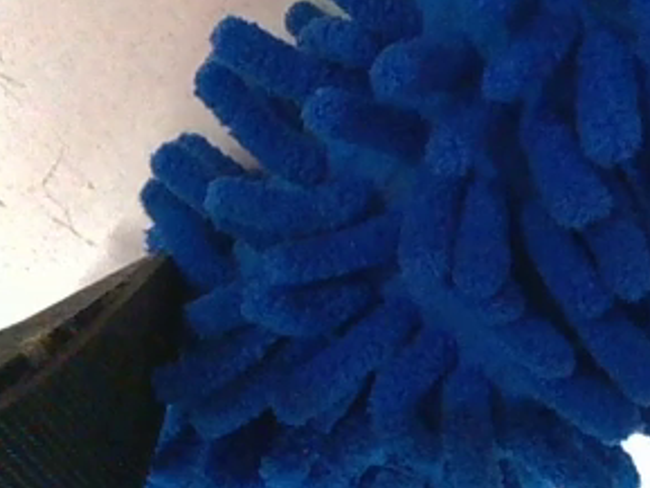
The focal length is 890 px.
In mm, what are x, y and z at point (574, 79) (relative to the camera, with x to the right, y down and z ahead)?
(31, -20, 106)

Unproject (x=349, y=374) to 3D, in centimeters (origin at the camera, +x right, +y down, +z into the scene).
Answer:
(0.4, 1.9, 13.2)

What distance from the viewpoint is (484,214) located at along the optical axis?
0.114 m

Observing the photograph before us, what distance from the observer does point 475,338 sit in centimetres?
12.9

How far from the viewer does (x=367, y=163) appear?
12.9 centimetres

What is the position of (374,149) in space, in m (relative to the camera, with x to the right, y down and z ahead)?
(0.007, -0.013, 0.123)

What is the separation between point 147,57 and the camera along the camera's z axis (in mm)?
166

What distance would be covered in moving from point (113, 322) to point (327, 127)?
0.038 m

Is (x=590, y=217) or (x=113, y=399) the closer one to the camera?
(x=590, y=217)

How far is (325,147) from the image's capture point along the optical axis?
5.19 inches

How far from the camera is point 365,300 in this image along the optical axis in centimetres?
13.4

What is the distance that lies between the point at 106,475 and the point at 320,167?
50 millimetres

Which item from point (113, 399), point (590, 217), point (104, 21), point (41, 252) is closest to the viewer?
point (590, 217)

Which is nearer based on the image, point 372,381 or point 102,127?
point 372,381

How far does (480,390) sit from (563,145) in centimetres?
4.3

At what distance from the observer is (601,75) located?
0.335 feet

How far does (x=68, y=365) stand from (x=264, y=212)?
3.3 cm

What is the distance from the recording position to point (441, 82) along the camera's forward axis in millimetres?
112

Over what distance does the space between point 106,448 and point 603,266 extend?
0.225ft

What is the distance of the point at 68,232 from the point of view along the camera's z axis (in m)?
0.184

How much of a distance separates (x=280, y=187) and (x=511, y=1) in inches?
1.74

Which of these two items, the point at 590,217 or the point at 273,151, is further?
the point at 273,151

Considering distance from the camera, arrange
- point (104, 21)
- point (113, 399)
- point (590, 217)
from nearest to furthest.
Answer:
point (590, 217) < point (113, 399) < point (104, 21)
